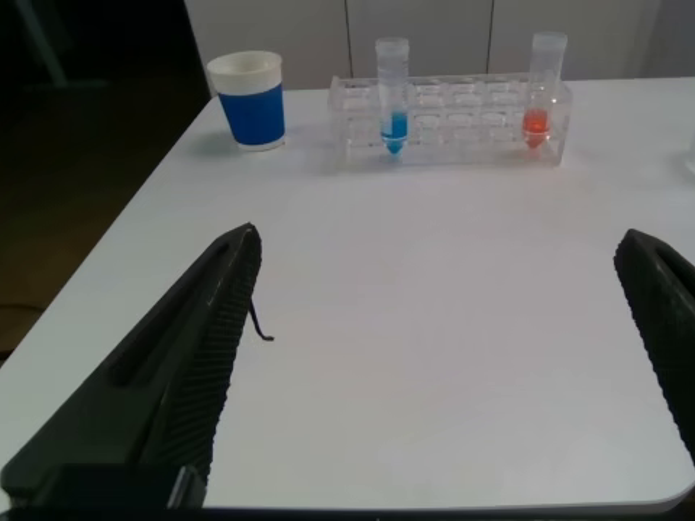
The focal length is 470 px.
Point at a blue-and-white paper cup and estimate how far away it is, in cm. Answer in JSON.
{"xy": [252, 89], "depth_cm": 48.0}
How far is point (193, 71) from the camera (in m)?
2.946
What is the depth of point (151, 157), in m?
2.137
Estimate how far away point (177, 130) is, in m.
2.325
